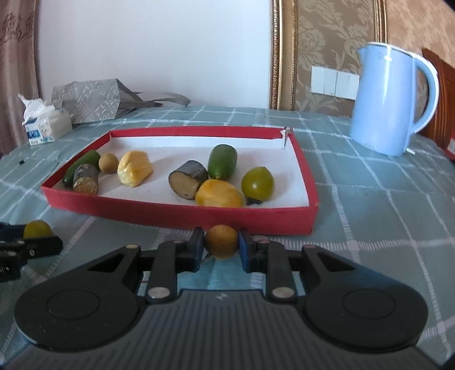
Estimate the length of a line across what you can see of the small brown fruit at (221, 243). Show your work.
Actual size ≈ 2.2 cm
Endpoints: (221, 224), (221, 259)
Size in pixels = 259 - 224 = 35 px
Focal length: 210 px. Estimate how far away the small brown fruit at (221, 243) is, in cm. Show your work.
Depth = focal length · actual size / size in pixels = 210 · 2.2 / 35 = 13.2 cm
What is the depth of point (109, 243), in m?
0.177
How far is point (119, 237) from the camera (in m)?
0.184
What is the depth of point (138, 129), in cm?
35.0
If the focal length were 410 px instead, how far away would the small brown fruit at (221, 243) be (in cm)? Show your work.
Depth = focal length · actual size / size in pixels = 410 · 2.2 / 35 = 25.8 cm
